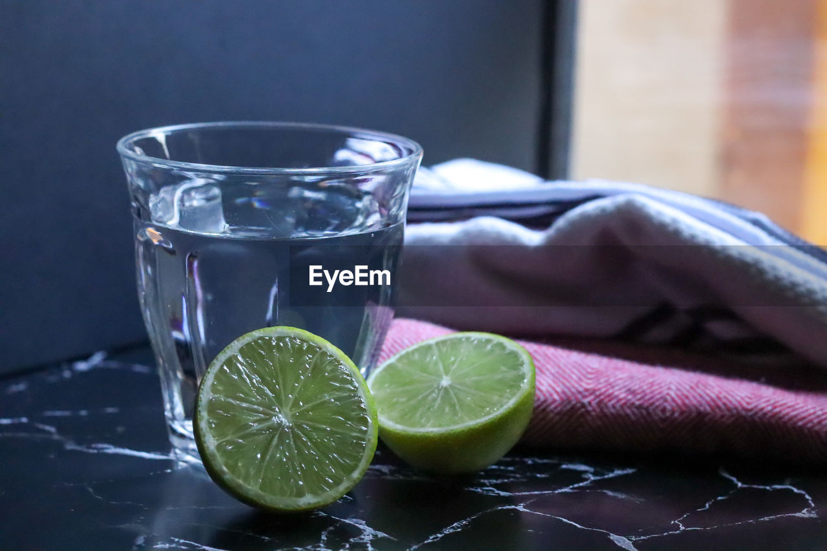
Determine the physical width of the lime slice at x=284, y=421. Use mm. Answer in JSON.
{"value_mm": 49}

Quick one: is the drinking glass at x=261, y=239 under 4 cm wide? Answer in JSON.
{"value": false}

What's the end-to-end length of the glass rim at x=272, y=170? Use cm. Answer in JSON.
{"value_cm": 8.8}

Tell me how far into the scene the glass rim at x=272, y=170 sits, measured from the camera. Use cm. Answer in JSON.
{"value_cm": 34.2}

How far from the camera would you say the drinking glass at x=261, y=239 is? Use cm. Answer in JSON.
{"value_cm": 35.8}

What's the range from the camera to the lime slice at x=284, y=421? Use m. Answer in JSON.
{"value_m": 0.336}

